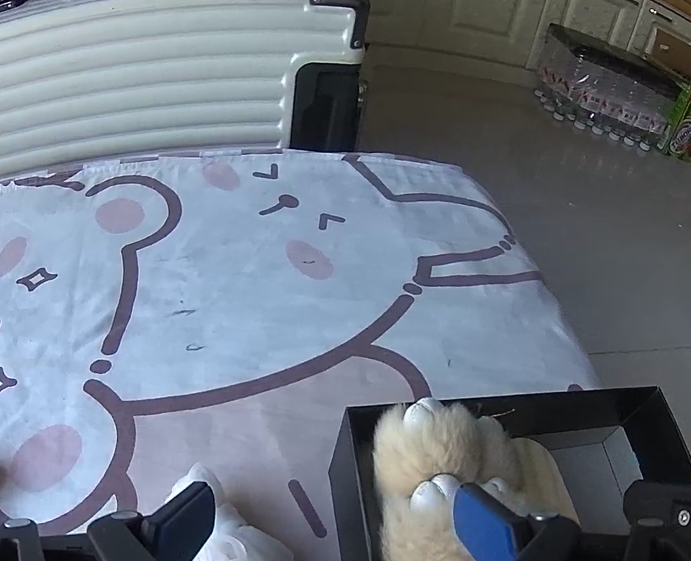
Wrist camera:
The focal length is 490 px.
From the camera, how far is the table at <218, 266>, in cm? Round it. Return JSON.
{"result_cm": 36}
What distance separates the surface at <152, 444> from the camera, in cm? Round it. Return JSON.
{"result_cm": 25}
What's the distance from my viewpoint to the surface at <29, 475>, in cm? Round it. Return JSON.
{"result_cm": 22}
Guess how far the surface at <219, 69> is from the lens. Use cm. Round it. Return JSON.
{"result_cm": 41}
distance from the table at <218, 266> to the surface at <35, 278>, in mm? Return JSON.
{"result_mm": 149}
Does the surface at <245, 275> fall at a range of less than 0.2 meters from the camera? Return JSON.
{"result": false}
